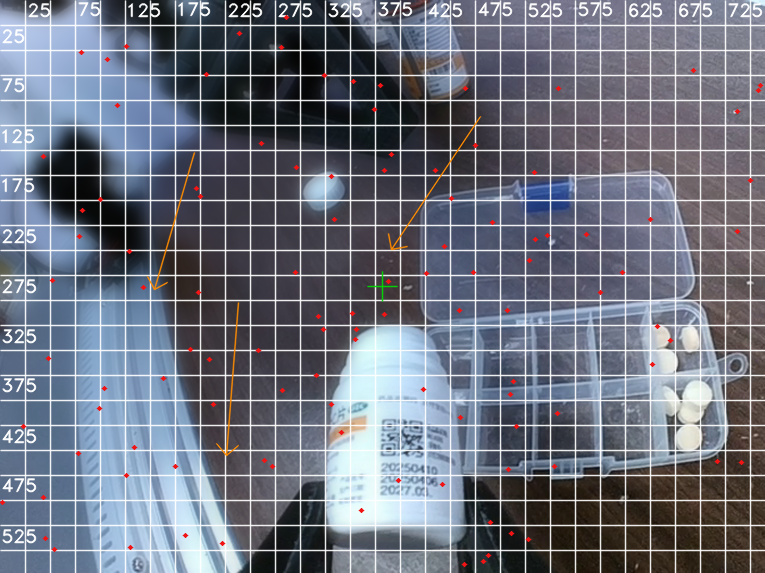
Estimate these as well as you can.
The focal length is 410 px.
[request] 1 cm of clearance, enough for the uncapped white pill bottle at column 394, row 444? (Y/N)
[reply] N.
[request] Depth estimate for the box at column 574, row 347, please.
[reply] About 16.0 cm.
